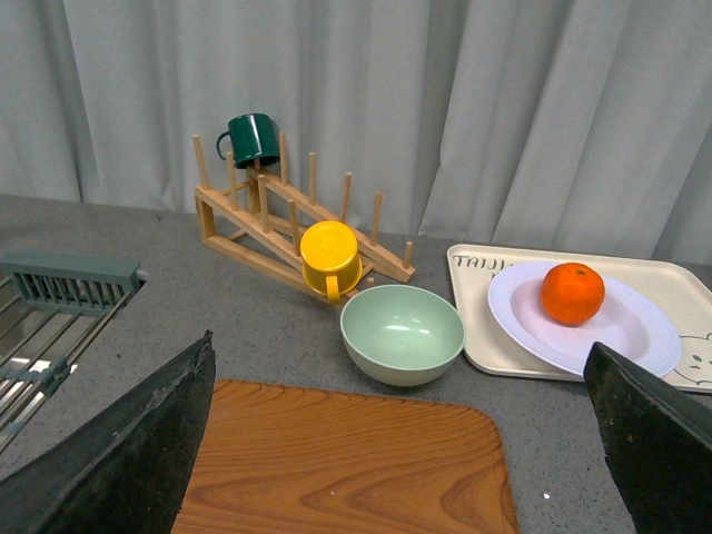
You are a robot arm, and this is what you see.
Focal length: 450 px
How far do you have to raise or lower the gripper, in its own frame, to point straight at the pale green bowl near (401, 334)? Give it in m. 0.266 m down
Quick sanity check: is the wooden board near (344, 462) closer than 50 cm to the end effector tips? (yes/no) yes
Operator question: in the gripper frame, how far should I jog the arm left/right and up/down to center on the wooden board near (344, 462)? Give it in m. 0.020 m to the left; 0.277 m down
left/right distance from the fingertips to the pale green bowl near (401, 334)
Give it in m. 0.045 m to the right
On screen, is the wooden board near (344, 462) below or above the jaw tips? below
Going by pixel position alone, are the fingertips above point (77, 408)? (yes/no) yes
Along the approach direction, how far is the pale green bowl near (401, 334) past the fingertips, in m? approx. 0.351 m
